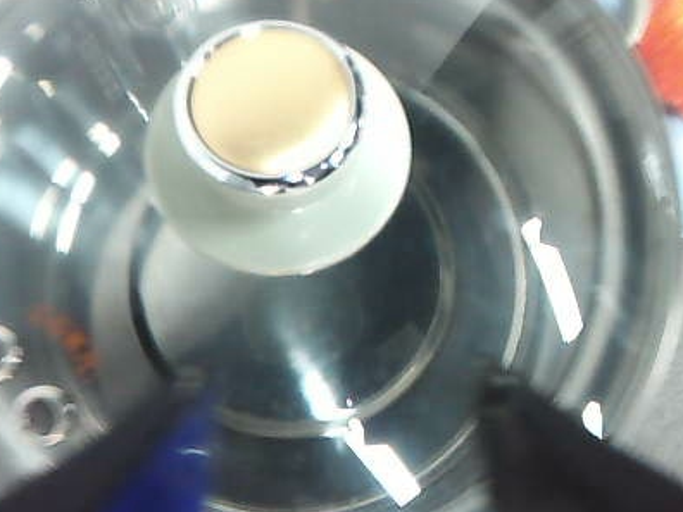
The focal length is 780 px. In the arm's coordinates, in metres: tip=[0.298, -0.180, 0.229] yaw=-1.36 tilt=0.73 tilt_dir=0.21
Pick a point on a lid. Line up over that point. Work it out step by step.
Lid: pixel (488, 280)
Spot straight below the gripper: (350, 473)
Offset right in the image ≈ 0.053 m
Offset up in the image ≈ 0.063 m
Image right, in the arm's axes = (cos(yaw), sin(yaw)) = (cos(-1.36), sin(-1.36)) = (0.209, -0.978)
Image up, in the arm's axes = (-sin(yaw), cos(yaw)) = (0.978, 0.209)
Move = offset right · image right + offset up · image up = 0.053 · (0.209, -0.978) + 0.063 · (0.978, 0.209) = (0.073, -0.039) m
Goal = tip + move = (0.298, -0.180) + (0.073, -0.039) = (0.371, -0.219) m
Distance to move = √(0.073² + (-0.039)²) = 0.083 m
Lined up already (within 0.02 m)? 0.083 ≥ 0.02, so no
